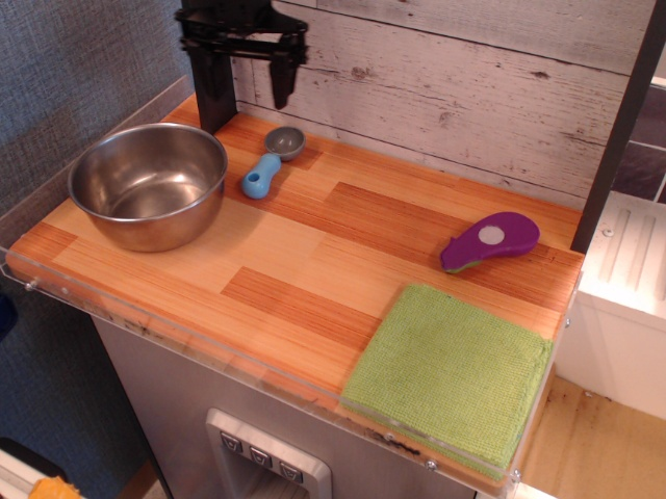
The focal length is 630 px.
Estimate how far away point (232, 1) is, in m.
0.44
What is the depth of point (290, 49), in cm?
46.5
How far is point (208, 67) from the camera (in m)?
0.49
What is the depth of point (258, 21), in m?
0.46
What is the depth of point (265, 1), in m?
0.47
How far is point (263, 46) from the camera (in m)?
0.47
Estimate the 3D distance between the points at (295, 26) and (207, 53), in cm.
7.2
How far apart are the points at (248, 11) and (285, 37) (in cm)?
3.5
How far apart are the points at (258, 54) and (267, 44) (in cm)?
1.0
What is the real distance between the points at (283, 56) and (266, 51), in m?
0.02
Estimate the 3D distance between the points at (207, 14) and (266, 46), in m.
0.05
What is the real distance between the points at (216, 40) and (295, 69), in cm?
6.3
